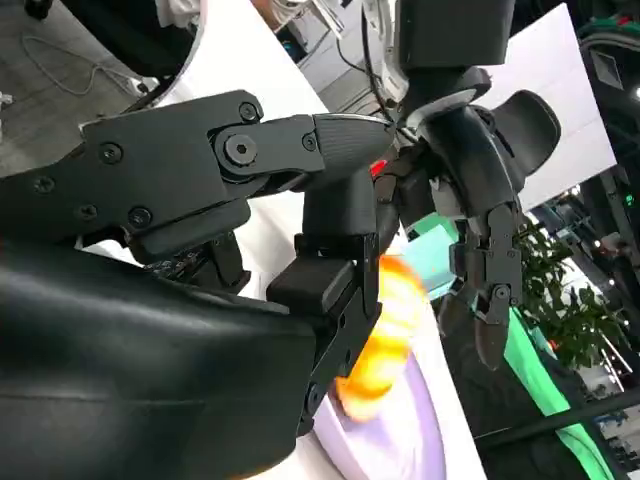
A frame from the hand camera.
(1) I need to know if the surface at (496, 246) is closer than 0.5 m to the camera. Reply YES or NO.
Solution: YES
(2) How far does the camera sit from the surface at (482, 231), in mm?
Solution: Its depth is about 231 mm.
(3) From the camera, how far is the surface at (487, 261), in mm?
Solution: The camera is 230 mm from the surface at (487, 261).
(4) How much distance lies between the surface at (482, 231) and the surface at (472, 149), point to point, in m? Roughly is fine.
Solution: roughly 0.05 m
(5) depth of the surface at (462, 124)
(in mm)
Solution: Somewhere near 228 mm.
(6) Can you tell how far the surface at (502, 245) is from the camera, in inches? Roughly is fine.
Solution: Close to 9 in.
